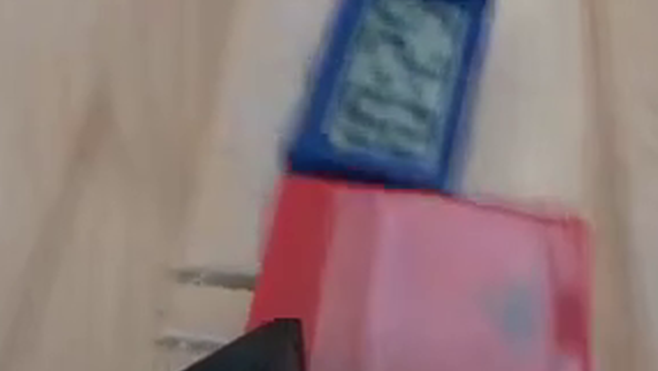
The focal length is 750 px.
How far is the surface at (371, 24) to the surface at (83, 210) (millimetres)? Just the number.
69
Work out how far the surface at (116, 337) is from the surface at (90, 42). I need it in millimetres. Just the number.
68
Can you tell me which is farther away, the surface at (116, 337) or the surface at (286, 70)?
surface at (286, 70)
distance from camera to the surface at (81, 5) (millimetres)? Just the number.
175
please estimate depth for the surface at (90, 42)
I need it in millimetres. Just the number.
169
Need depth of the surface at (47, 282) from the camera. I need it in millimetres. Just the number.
141
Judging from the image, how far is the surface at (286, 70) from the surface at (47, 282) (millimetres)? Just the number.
65
